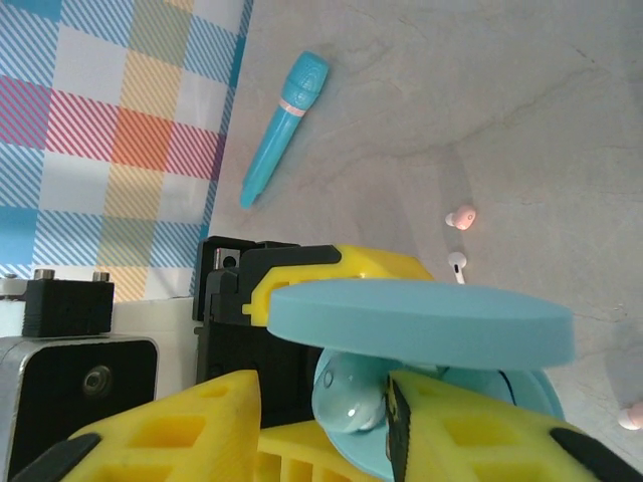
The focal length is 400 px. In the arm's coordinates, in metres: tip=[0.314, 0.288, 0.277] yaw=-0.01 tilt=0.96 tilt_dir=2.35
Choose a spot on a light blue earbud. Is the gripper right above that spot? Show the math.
Light blue earbud: at (349, 404)
Going straight down, the gripper lands at: (342, 386)
Gap right in the picture ≈ 0.002 m
Gap up in the picture ≈ -0.004 m
Picture right, in the arm's axes = (cos(yaw), sin(yaw)) = (cos(-0.01), sin(-0.01)) = (1.000, -0.010)
Picture up, in the arm's axes = (-sin(yaw), cos(yaw)) = (0.010, 1.000)
Move = gap right × picture right + gap up × picture up = 0.002 × (1.000, -0.010) + (-0.004) × (0.010, 1.000) = (0.002, -0.004) m
New position = tip + move = (0.314, 0.288) + (0.002, -0.004) = (0.316, 0.284) m
Length of the move = √(0.002² + (-0.004)²) = 0.004 m
Lined up (within 0.02 m)? 0.004 < 0.02, so yes
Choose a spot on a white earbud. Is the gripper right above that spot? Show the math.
White earbud: at (456, 258)
Going straight down, the gripper lands at: (342, 386)
Gap right in the picture ≈ -0.096 m (measured parallel to the ground, though from here the point appears right of the landing spot)
Gap up in the picture ≈ 0.058 m
Picture right, in the arm's axes = (cos(yaw), sin(yaw)) = (cos(-0.01), sin(-0.01)) = (1.000, -0.010)
Picture up, in the arm's axes = (-sin(yaw), cos(yaw)) = (0.010, 1.000)
Move = gap right × picture right + gap up × picture up = -0.096 × (1.000, -0.010) + 0.058 × (0.010, 1.000) = (-0.095, 0.059) m
New position = tip + move = (0.314, 0.288) + (-0.095, 0.059) = (0.219, 0.347) m
Length of the move = √((-0.095)² + 0.059²) = 0.112 m
Lined up (within 0.02 m)? 0.112 ≥ 0.02, so no
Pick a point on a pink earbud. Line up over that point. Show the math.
Pink earbud: at (460, 220)
Going straight down, the gripper lands at: (342, 386)
Gap right in the picture ≈ -0.086 m (measured parallel to the ground, though from here the point appears right of the landing spot)
Gap up in the picture ≈ 0.090 m
Picture right, in the arm's axes = (cos(yaw), sin(yaw)) = (cos(-0.01), sin(-0.01)) = (1.000, -0.010)
Picture up, in the arm's axes = (-sin(yaw), cos(yaw)) = (0.010, 1.000)
Move = gap right × picture right + gap up × picture up = -0.086 × (1.000, -0.010) + 0.090 × (0.010, 1.000) = (-0.085, 0.091) m
New position = tip + move = (0.314, 0.288) + (-0.085, 0.091) = (0.229, 0.379) m
Length of the move = √((-0.085)² + 0.091²) = 0.125 m
Lined up already (within 0.02 m)? 0.125 ≥ 0.02, so no
